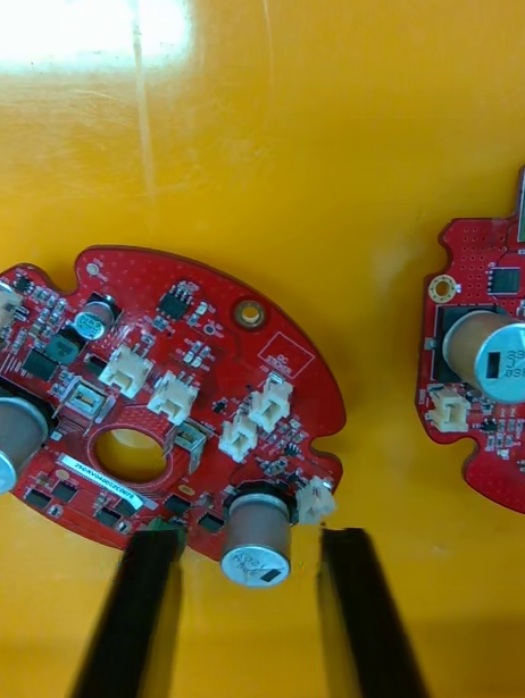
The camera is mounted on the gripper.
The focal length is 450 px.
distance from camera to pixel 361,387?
I'd say 11.3cm.
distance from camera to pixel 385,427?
I'd say 11.9cm.
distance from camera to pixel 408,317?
I'd say 10.6cm.
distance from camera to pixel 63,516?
I'd say 12.1cm.
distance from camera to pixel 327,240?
I'd say 9.7cm.
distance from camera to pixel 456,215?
I'd say 9.6cm.
